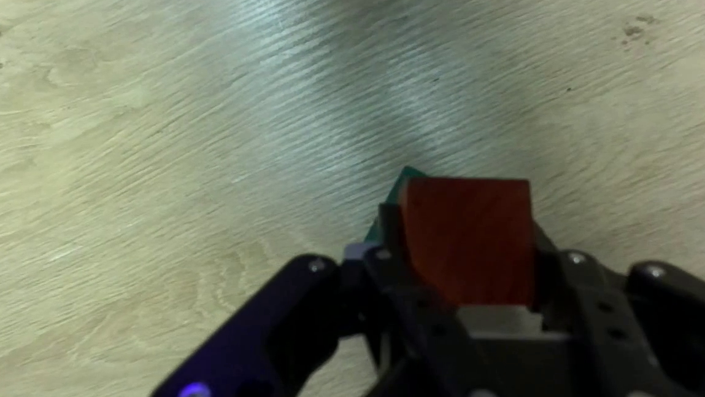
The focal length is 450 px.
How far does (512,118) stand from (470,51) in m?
0.045

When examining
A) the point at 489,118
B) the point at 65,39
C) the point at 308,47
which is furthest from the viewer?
the point at 65,39

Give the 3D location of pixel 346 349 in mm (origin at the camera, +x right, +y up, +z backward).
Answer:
(-3, -84, -252)

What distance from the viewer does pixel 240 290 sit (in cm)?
26.1

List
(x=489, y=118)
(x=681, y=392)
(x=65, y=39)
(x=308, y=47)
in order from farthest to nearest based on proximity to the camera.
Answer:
(x=65, y=39) → (x=308, y=47) → (x=489, y=118) → (x=681, y=392)

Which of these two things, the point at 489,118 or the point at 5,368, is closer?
the point at 489,118

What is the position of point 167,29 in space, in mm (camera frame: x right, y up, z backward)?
(-117, 107, -287)

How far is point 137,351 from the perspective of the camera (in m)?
0.266

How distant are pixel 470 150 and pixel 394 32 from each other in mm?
83

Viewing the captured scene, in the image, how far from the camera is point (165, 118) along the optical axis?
280 mm

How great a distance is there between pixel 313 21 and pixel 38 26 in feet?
0.612

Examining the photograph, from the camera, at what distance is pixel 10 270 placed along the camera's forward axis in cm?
28.4

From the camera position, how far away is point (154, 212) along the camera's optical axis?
0.274 meters

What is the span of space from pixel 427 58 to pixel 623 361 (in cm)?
21.2

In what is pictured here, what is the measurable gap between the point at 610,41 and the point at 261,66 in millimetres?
200

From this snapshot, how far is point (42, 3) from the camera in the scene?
0.995 ft

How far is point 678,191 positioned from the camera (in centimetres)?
23.2

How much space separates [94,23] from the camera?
0.295m

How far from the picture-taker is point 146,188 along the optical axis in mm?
277

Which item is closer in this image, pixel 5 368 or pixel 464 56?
pixel 464 56

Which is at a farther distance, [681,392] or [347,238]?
[347,238]

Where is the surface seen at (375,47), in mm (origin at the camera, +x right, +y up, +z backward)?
(13, 90, -265)

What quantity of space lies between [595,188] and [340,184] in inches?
5.43
